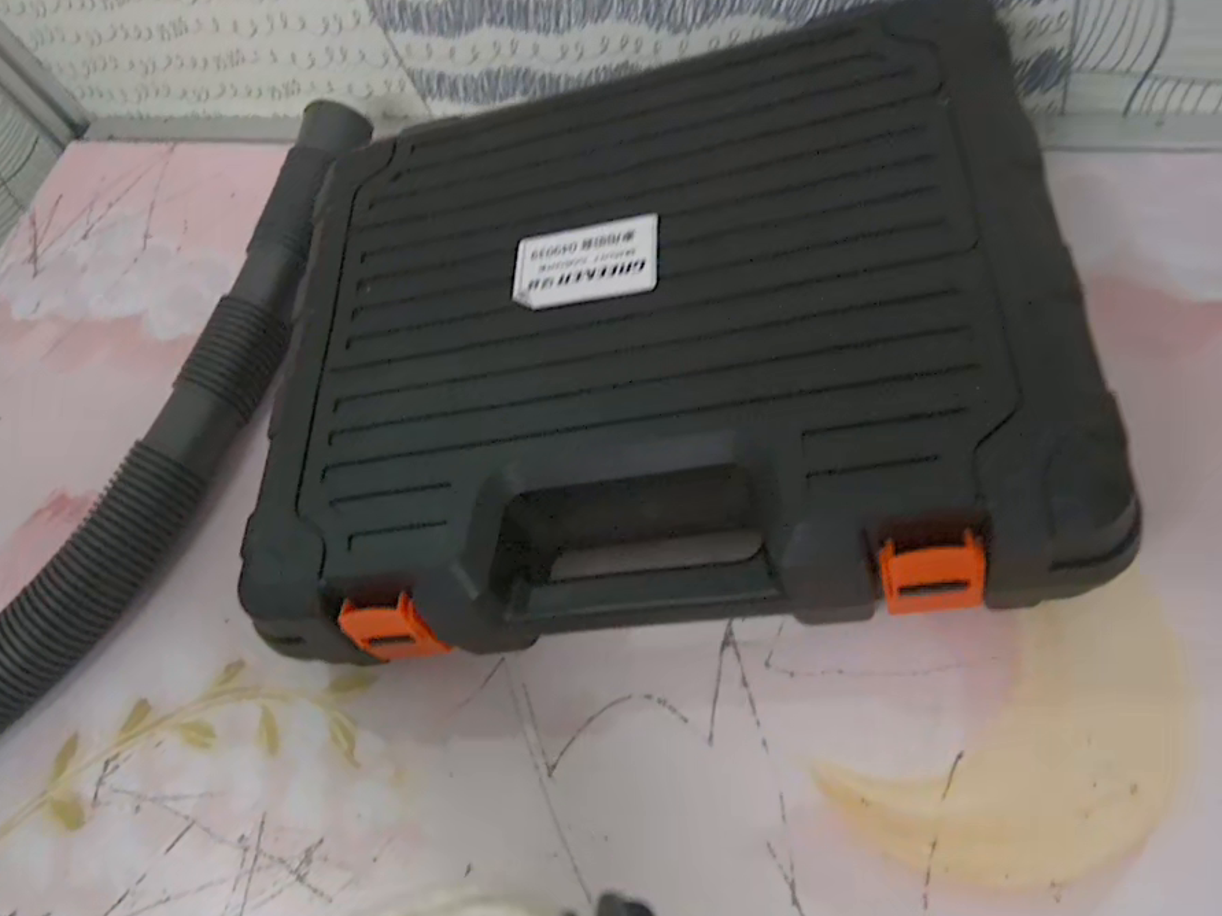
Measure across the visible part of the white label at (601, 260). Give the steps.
True size ≈ 6.9 cm
Edges: (515, 277), (656, 250)
Size in the image = √((656 − 515)² + (277 − 250)²) = 144 px
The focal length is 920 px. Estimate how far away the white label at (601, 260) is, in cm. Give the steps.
Depth = focal length × true size / size in the image = 920 × 6.9 / 144 = 44.1 cm
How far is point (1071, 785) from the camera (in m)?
0.34
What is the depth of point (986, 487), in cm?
32.2
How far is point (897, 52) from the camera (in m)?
0.43
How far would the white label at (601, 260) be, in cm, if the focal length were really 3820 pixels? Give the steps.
Depth = focal length × true size / size in the image = 3820 × 6.9 / 144 = 183.0 cm
